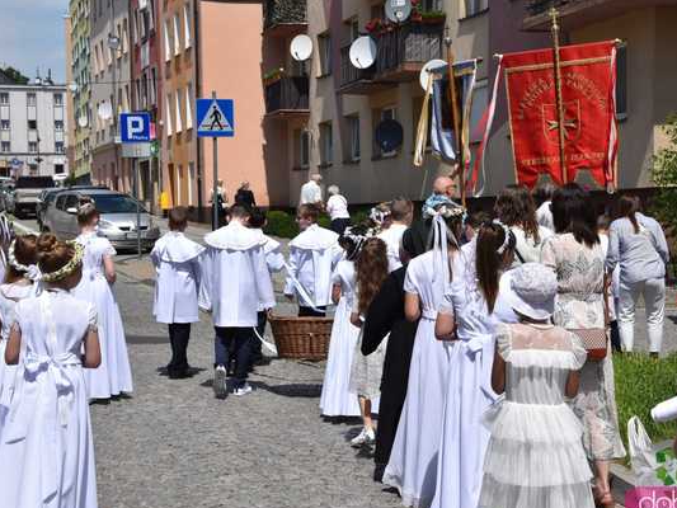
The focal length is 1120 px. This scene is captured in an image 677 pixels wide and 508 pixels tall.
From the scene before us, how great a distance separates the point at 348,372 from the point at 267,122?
33.9m

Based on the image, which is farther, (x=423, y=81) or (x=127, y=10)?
(x=127, y=10)

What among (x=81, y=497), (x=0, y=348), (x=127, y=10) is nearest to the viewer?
(x=81, y=497)

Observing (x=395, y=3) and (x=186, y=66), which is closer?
(x=395, y=3)

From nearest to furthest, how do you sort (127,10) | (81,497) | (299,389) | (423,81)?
(81,497) → (299,389) → (423,81) → (127,10)

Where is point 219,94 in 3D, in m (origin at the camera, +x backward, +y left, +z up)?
(-42.20, 4.49, 6.00)

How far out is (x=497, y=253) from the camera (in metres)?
5.81

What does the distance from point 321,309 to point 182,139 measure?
3673cm

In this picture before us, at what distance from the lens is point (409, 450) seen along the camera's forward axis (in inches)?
261

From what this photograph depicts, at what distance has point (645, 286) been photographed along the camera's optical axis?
11.3m

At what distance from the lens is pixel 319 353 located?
9418 millimetres

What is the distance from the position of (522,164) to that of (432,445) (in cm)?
1065

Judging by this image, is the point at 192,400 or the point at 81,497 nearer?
the point at 81,497

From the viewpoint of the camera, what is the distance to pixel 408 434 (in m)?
6.66

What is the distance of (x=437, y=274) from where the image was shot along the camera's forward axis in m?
6.37

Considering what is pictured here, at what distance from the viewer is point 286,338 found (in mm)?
9418

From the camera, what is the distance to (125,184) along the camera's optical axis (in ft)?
205

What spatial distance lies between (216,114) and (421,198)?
12.6 meters

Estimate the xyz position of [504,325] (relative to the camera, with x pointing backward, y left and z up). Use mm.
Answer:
(-4899, -727, -313)

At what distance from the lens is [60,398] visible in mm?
5423

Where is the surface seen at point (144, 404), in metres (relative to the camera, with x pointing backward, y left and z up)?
(-9.92, 1.72, -1.33)

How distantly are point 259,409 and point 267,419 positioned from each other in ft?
1.47

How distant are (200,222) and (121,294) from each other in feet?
75.9
